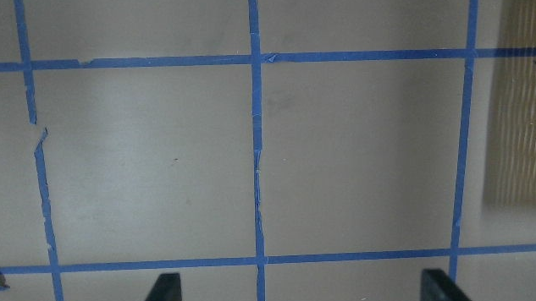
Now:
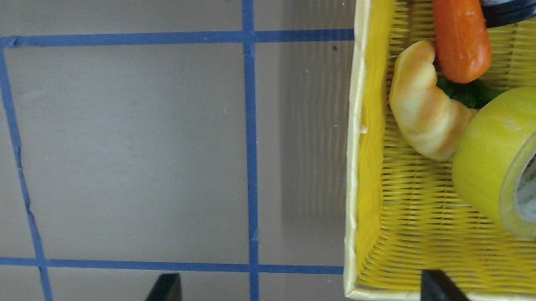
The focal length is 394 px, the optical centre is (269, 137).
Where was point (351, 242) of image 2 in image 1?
out of view
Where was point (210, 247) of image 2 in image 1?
[417, 235]
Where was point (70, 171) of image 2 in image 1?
[302, 171]
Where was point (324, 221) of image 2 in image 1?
[516, 205]
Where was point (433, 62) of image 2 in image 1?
out of view
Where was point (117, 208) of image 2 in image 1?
[339, 203]
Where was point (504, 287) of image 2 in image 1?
out of view
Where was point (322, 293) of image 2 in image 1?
[508, 272]
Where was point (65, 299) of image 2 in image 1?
[274, 296]
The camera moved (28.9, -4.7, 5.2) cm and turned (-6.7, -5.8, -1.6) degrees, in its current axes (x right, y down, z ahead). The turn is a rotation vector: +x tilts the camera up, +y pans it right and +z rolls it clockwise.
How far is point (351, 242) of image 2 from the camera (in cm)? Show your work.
In image 1: out of view, so can't triangulate
Estimated depth ≈ 32.0 cm
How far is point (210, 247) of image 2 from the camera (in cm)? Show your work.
In image 1: (417, 235)
Lens distortion: small
With the camera's turn undone = (417, 235) rotated by (6.7, 5.8, 1.6) degrees = (458, 195)
Disparity in x = 458 − 210 = 248 px
Pixels from centre = 458 − 269 = 189 px
Depth = (focal length × move right − pixels from centre × move ahead) ÷ disparity = (394 × 28.9 − 189 × 5.2) ÷ 248 = (11386.6 − 982.8) ÷ 248 = 10403.8 ÷ 248 = 42.0 cm
